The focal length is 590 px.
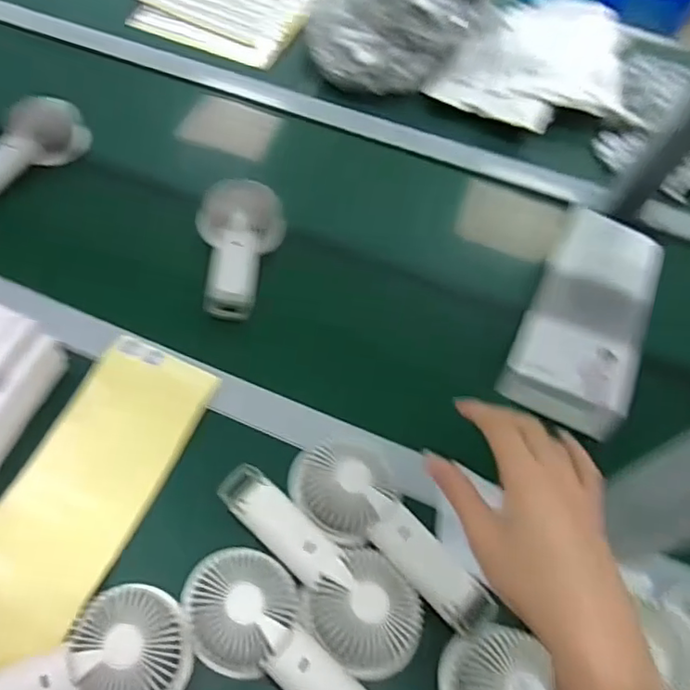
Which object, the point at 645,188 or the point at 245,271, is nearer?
the point at 245,271

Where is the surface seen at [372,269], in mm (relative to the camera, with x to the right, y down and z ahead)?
(24, -88, 700)

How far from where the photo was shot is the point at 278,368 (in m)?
0.697

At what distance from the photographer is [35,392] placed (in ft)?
1.573

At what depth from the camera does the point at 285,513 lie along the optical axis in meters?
0.473

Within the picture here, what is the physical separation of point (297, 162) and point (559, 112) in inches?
15.36

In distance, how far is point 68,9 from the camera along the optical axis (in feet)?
2.598

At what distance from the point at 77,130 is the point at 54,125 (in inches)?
1.20

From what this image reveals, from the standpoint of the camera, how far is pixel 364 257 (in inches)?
27.66

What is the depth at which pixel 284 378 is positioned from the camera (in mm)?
697

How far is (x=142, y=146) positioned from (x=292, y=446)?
61.2 cm

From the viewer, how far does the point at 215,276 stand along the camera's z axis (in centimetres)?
60.1

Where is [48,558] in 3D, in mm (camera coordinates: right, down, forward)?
(-248, 179, 453)

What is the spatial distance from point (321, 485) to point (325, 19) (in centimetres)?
63.9

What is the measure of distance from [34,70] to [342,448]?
697 mm

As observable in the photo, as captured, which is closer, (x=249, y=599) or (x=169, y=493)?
(x=249, y=599)

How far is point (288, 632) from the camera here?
16.76 inches

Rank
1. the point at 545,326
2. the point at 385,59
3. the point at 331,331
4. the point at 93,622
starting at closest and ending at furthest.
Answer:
the point at 93,622, the point at 545,326, the point at 331,331, the point at 385,59

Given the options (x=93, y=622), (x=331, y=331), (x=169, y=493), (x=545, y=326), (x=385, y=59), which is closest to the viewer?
(x=93, y=622)

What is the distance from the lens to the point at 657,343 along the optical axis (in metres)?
0.725

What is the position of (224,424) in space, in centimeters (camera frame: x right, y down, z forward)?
(-11.4, 7.3, 53.0)

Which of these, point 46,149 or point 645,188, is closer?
point 46,149

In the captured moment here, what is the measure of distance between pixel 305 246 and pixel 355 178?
1.046 feet
